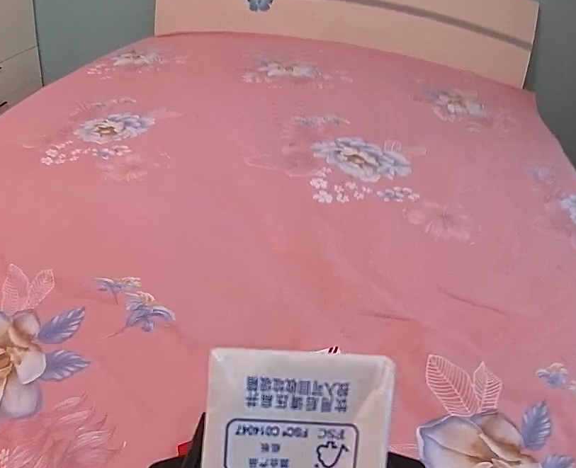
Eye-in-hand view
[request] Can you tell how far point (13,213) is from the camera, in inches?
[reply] 27.6
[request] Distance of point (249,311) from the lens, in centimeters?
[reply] 55.5
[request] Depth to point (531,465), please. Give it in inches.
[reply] 15.6
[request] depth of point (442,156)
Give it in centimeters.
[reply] 102.2
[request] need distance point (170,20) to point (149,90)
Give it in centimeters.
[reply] 97.5
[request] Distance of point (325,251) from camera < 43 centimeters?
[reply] No.
